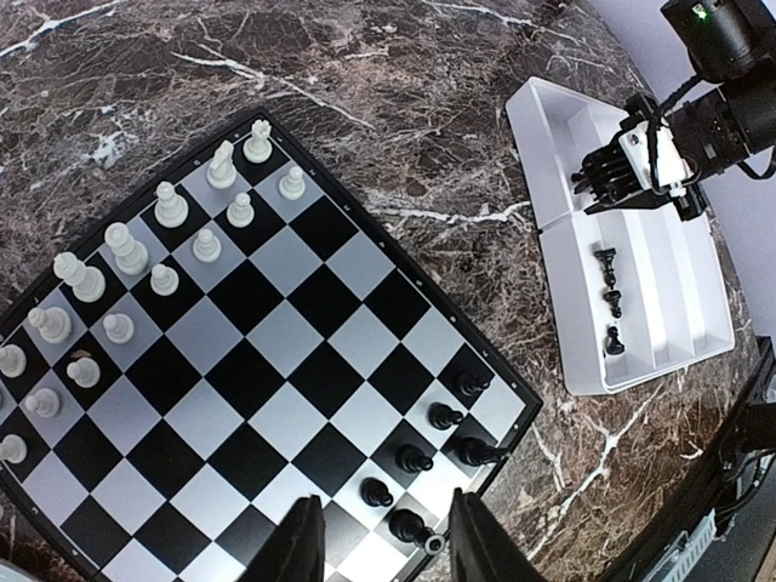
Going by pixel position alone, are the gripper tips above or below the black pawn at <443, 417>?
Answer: Below.
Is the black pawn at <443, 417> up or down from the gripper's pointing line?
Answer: Down.
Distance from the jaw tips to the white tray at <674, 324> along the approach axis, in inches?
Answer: Approx. 9.4 in.
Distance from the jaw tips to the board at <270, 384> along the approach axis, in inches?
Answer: Approx. 4.5 in.
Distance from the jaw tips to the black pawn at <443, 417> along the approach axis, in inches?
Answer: Approx. 4.8 in.
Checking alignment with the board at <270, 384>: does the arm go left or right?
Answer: Left.
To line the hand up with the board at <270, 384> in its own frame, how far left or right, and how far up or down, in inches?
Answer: 2.4 in to the left and 1.8 in down.
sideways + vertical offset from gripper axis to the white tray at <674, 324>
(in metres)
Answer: 0.293 m to the right and 0.081 m down.
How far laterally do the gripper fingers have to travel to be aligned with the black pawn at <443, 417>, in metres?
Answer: 0.035 m to the right.
